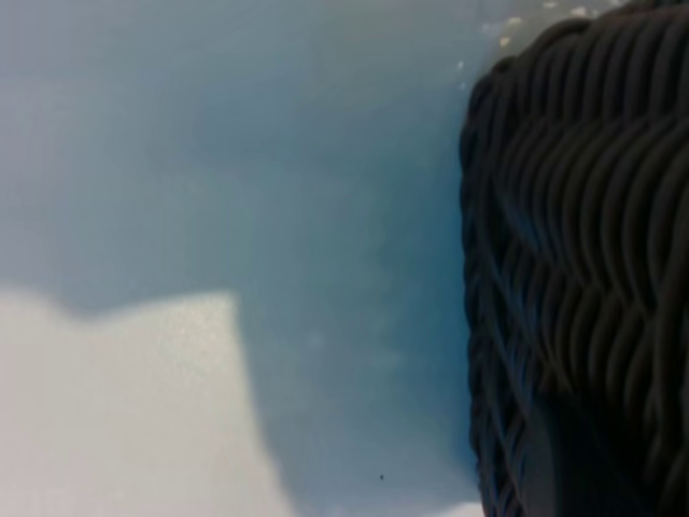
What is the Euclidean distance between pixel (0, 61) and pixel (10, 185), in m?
The distance is about 0.028 metres.
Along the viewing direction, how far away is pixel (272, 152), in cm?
14.4 centimetres from the camera.
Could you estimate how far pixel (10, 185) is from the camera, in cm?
I'd say 13.4 centimetres.
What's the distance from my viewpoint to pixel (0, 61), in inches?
Its depth is about 4.9 inches.
